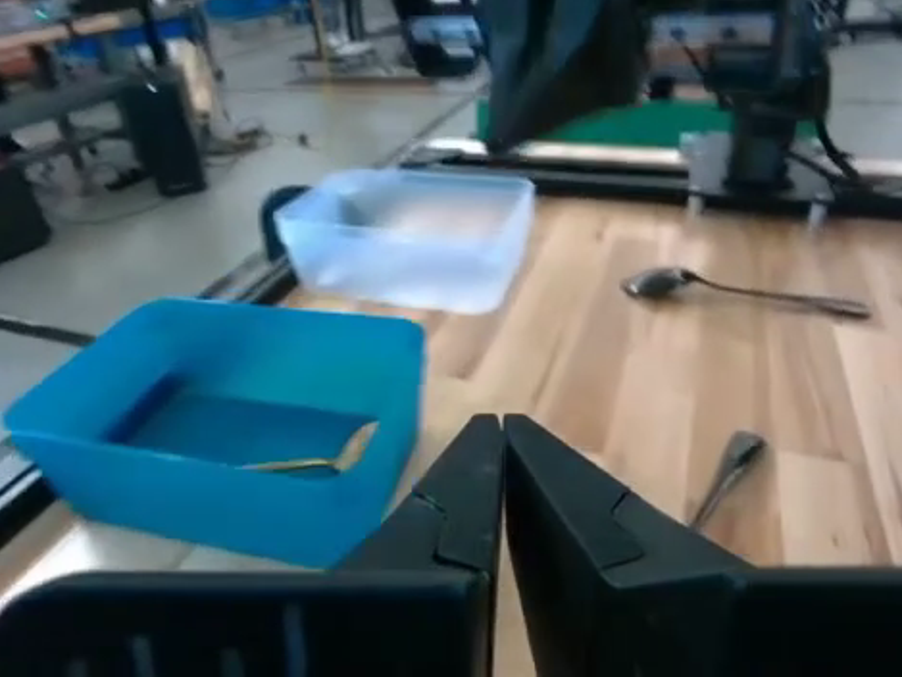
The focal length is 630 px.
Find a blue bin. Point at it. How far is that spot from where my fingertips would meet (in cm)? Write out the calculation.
Where the fingertips would meet: pixel (504, 445), depth: about 11.0 cm
Blue bin: pixel (218, 387), depth: about 40.9 cm
Forward = object depth - fingertip depth = 40.9 - 11.0 = 29.9 cm
Right of the fingertips: about -16.0 cm
Down from the fingertips: about 1.5 cm
Distance = sqrt(forward^2 + right^2 + down^2) = sqrt(29.9^2 + (-16.0)^2 + 1.5^2) = 33.9 cm
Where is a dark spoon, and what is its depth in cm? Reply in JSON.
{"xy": [649, 285], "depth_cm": 48.7}
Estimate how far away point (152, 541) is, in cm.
31.2
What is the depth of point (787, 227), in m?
0.570
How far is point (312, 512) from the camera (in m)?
0.261
